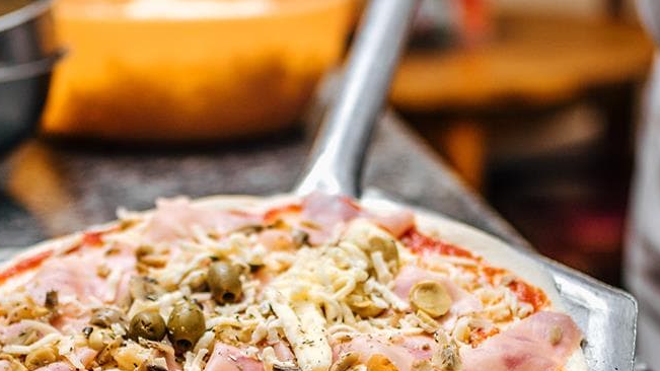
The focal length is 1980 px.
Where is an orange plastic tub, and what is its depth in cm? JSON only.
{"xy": [193, 48], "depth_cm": 140.5}
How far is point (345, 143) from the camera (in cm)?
121.4
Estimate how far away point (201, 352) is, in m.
1.003
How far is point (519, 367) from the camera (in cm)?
99.0
